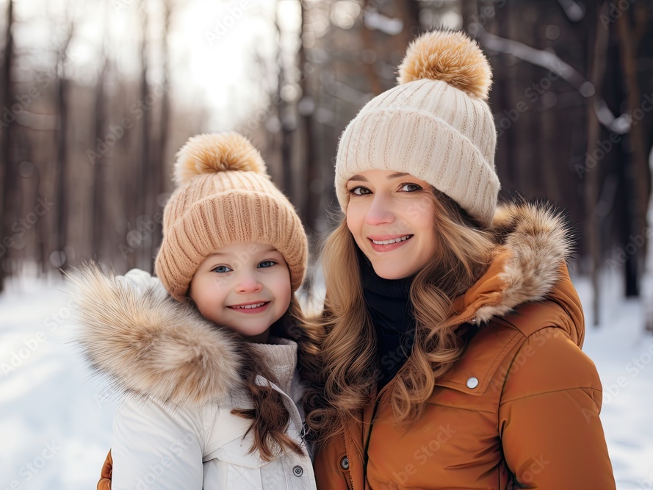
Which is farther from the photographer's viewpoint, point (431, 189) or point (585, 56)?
point (585, 56)

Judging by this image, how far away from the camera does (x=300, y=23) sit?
10.7m

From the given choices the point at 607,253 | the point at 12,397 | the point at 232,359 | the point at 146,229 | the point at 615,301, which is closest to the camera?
the point at 232,359

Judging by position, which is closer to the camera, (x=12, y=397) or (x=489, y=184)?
(x=489, y=184)

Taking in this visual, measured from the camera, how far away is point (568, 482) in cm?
148

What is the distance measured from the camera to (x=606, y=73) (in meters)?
10.1

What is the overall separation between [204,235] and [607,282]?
537 inches

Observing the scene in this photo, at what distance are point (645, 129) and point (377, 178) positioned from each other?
9004 millimetres

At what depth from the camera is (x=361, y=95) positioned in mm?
17791

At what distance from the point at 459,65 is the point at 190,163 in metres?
1.28

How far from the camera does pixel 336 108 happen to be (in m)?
22.7

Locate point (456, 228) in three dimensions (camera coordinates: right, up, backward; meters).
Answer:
(0.49, 0.06, -2.00)

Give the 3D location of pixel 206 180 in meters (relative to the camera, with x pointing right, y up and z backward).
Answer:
(-0.54, 0.29, -2.39)

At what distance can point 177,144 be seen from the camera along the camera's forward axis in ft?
99.9

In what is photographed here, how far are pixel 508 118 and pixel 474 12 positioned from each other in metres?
2.71

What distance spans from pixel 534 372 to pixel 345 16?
12817 mm

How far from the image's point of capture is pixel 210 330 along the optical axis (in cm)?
202

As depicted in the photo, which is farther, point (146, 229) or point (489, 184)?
point (146, 229)

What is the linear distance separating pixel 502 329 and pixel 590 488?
0.50m

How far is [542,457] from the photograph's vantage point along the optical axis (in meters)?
1.52

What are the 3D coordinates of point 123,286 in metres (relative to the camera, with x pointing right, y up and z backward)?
(-0.80, -0.16, -2.08)

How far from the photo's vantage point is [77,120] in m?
24.2

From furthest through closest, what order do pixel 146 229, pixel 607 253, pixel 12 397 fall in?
1. pixel 607 253
2. pixel 146 229
3. pixel 12 397
